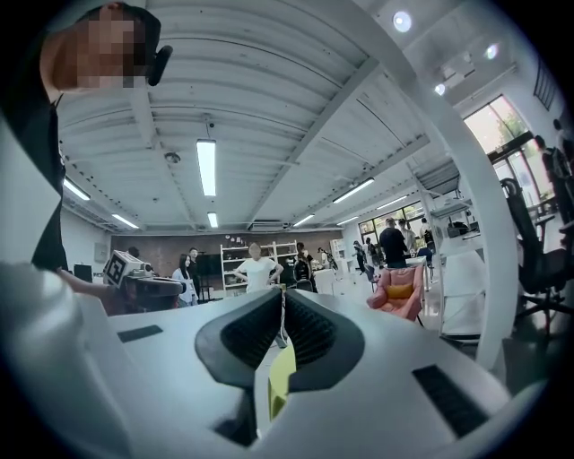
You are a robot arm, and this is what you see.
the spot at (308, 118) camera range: 1.49 metres
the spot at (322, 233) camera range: 5.54 metres
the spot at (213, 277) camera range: 4.42 metres
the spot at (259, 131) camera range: 1.61 metres
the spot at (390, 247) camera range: 2.08 metres
